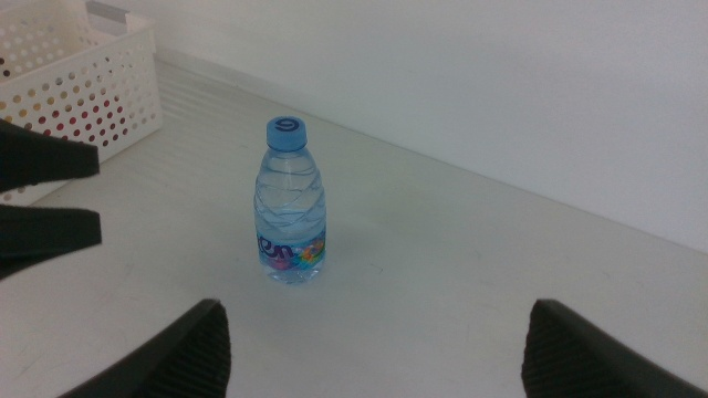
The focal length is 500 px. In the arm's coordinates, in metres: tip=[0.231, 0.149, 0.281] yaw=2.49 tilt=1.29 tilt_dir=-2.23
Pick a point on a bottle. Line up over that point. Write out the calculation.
Bottle: pixel (291, 205)
Where the gripper would land: below the image
Offset right in the image ≈ -0.055 m
Offset up in the image ≈ 0.259 m
Image right, in the arm's axes = (cos(yaw), sin(yaw)) = (cos(2.49), sin(2.49)) = (-0.795, 0.606)
Image up, in the arm's axes = (-sin(yaw), cos(yaw)) = (-0.606, -0.795)
Move = offset right × image right + offset up × image up = -0.055 × (-0.795, 0.606) + 0.259 × (-0.606, -0.795) = (-0.113, -0.239) m
New position = tip + move = (0.231, 0.149) + (-0.113, -0.239) = (0.118, -0.090) m
Length of the move = √((-0.113)² + (-0.239)²) = 0.264 m
Already lined up (within 0.02 m)? 0.264 ≥ 0.02, so no
